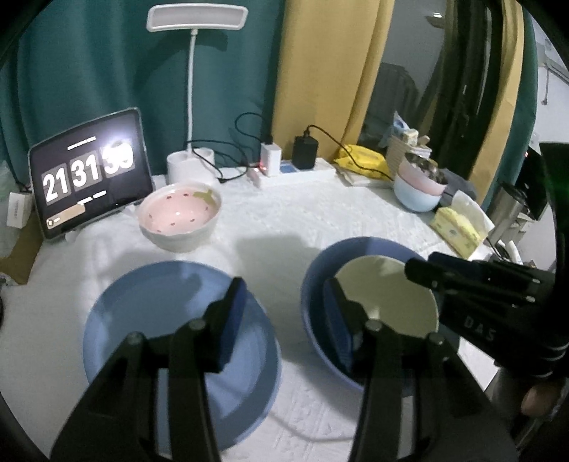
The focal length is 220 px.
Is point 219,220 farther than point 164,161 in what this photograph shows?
No

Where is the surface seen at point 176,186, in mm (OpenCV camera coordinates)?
(-167, -68, 309)

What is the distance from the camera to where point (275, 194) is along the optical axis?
41.7 centimetres

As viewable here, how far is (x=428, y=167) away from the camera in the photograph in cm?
40.2

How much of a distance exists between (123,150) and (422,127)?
149.3 cm

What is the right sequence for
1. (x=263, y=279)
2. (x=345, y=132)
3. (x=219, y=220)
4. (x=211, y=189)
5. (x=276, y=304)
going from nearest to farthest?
(x=276, y=304)
(x=263, y=279)
(x=211, y=189)
(x=219, y=220)
(x=345, y=132)

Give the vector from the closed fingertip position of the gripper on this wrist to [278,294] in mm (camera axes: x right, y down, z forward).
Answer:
(-4, 44, 124)

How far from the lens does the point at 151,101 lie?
311 millimetres

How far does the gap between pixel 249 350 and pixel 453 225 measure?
42.2 centimetres

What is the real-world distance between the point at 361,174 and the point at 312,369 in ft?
1.44

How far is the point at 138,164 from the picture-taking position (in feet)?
1.04

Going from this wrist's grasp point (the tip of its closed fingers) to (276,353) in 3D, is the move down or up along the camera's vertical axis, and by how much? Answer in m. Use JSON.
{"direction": "down", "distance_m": 0.074}

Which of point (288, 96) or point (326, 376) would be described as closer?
point (326, 376)

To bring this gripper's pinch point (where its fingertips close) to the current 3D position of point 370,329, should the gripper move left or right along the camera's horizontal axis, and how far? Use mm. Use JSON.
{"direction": "right", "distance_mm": 34}

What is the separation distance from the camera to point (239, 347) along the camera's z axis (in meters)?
0.19

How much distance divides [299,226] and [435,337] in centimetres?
29.6

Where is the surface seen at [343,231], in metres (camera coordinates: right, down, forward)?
(0.102, 0.003, 0.357)

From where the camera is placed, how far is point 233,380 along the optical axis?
0.17 metres

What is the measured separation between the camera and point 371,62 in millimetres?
338

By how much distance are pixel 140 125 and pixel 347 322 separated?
1.412 ft

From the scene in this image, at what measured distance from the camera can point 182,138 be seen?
37.7cm

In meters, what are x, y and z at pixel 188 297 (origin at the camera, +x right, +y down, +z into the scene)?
(-0.102, 0.074, 0.213)

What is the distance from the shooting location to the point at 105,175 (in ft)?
0.92

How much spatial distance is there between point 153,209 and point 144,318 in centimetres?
16.4

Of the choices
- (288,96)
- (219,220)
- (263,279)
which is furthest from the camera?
(288,96)

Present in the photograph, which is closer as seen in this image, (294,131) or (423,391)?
(423,391)

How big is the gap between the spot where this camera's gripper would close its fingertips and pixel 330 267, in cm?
8.7
